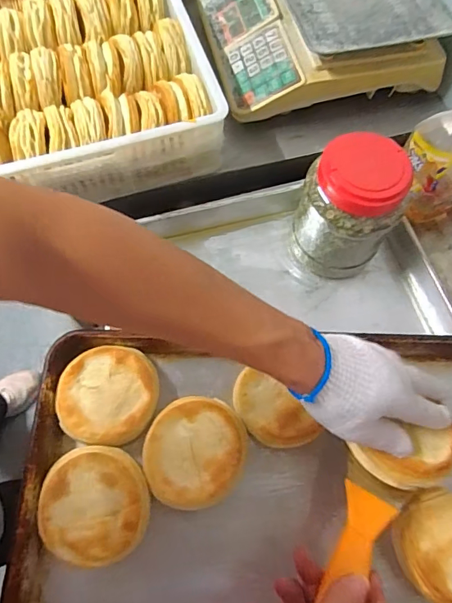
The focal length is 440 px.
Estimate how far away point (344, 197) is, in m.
0.52
